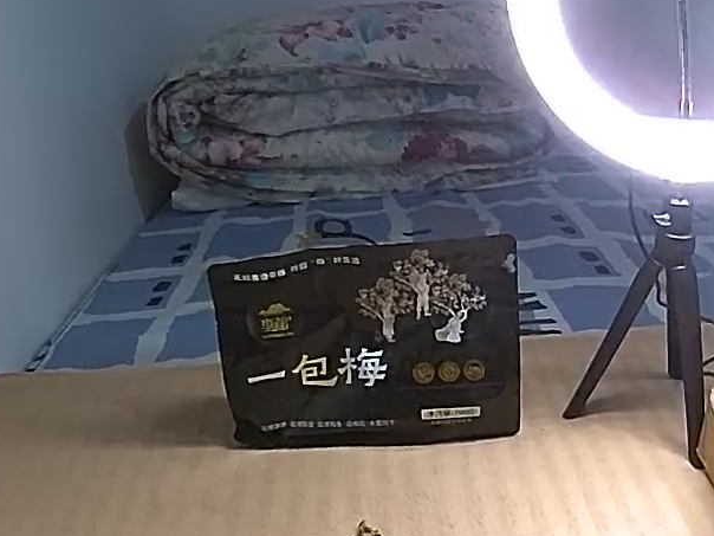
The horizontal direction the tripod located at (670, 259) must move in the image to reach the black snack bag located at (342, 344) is left.
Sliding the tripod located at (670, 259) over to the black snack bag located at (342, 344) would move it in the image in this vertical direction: down.
